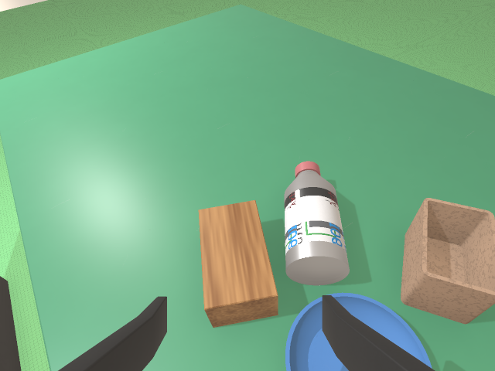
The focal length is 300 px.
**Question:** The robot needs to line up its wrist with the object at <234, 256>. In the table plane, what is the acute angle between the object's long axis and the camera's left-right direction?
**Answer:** 81 degrees.

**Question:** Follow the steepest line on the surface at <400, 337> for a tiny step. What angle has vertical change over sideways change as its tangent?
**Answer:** 42 degrees.

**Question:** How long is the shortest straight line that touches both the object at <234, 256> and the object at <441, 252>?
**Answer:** 11.6 cm.

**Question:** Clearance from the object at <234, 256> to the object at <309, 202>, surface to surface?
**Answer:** 1.4 cm.

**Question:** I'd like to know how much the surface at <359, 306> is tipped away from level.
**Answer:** 46 degrees.

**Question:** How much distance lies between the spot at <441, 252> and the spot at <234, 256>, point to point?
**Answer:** 21.3 cm.

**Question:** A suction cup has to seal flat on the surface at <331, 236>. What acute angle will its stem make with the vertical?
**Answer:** 26 degrees.

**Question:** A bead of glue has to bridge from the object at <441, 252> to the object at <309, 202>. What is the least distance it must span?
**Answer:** 5.1 cm.

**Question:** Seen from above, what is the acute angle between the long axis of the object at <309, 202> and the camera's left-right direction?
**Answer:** 86 degrees.

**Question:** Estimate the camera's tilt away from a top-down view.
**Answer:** 43 degrees.

